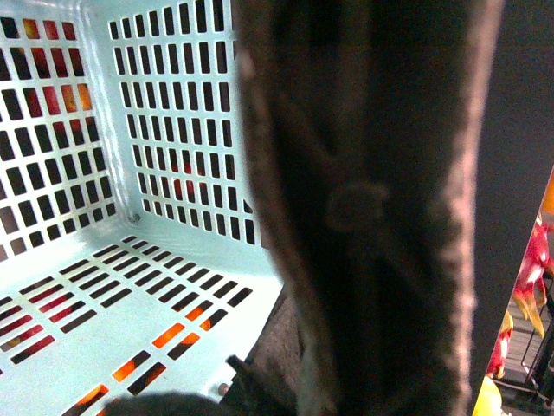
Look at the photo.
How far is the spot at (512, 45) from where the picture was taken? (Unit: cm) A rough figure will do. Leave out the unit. 12
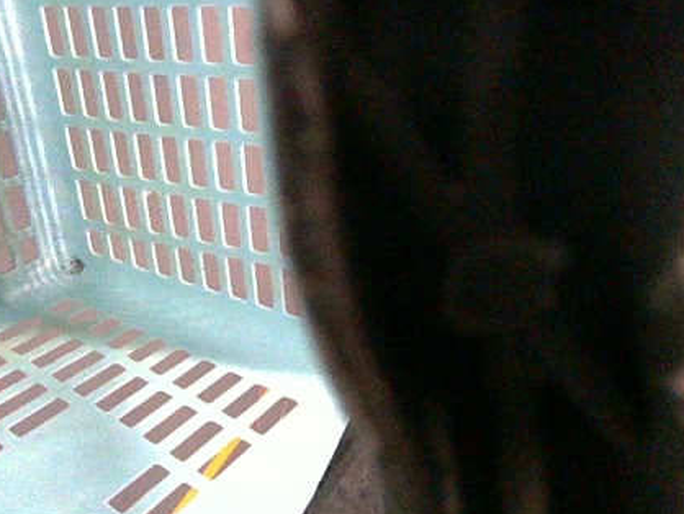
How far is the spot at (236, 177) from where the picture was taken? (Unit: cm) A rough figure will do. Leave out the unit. 28
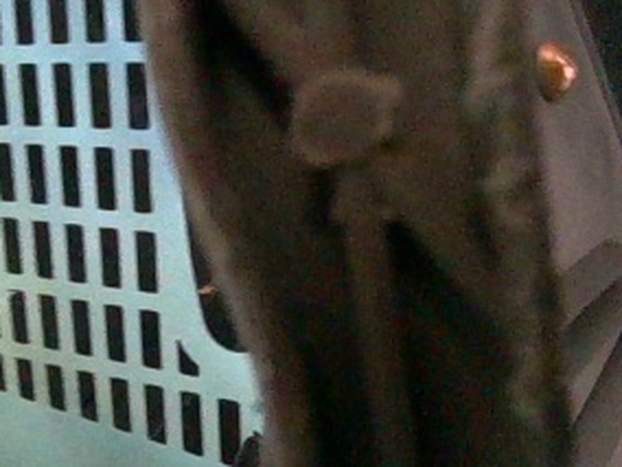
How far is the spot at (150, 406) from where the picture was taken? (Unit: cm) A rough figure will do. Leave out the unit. 29
